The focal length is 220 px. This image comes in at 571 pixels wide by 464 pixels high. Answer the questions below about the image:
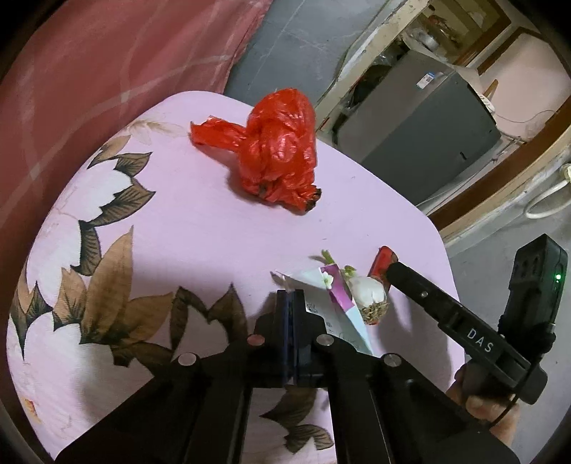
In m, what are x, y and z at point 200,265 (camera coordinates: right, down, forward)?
(-0.056, 0.016, 0.134)

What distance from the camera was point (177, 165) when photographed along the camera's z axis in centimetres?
15.8

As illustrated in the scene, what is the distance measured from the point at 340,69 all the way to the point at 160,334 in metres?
0.558

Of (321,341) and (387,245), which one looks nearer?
(321,341)

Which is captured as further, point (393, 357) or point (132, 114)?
point (132, 114)

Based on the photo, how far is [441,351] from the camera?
0.206m

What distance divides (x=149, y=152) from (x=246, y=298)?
0.145 meters

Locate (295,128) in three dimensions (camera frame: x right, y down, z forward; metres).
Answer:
(0.006, -0.085, 0.150)

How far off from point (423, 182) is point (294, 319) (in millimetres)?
1200

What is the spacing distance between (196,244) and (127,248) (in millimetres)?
48

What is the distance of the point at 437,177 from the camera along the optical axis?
932 mm

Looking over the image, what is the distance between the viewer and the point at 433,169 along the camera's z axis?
2.942 feet

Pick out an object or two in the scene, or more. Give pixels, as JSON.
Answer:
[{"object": "white folded paper wrapper", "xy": [343, 318]}]

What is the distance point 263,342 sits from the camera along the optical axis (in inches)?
3.11

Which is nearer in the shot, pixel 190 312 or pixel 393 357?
pixel 393 357

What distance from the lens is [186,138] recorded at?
0.175 meters

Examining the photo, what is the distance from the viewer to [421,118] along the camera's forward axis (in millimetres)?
702

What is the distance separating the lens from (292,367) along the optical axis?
0.236 ft
